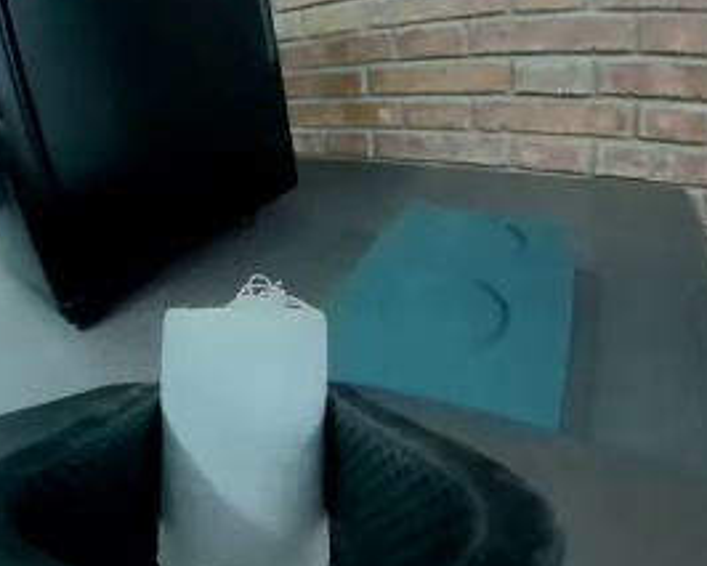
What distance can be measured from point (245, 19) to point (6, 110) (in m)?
0.309

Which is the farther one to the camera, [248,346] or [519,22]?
[519,22]

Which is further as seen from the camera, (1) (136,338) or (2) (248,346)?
(1) (136,338)

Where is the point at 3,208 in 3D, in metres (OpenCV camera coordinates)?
(-0.343, -0.059, 0.298)

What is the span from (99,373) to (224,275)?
17.3 cm

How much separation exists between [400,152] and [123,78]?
0.499 metres

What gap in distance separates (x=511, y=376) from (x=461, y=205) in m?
0.366

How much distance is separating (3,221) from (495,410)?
46.4cm

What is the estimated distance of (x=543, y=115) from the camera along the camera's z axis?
56.1cm

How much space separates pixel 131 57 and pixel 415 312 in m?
0.345

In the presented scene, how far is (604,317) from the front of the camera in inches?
13.56

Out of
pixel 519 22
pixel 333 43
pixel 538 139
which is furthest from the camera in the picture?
pixel 333 43

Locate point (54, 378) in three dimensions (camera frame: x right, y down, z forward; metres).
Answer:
(-0.248, 0.096, 0.289)

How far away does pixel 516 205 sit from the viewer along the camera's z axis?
531 mm

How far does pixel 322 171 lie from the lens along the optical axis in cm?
69.9

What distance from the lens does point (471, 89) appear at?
1.919ft

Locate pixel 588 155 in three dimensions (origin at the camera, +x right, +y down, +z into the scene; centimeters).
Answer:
(35.6, -17.0, 56.3)

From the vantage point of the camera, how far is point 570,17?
468mm

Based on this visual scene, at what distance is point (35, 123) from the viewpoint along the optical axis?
0.251 m

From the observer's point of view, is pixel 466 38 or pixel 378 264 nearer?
pixel 378 264

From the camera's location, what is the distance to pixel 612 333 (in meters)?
0.327

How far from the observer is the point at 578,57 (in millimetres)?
494

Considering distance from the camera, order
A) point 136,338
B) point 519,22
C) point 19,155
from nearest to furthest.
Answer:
point 19,155 < point 136,338 < point 519,22
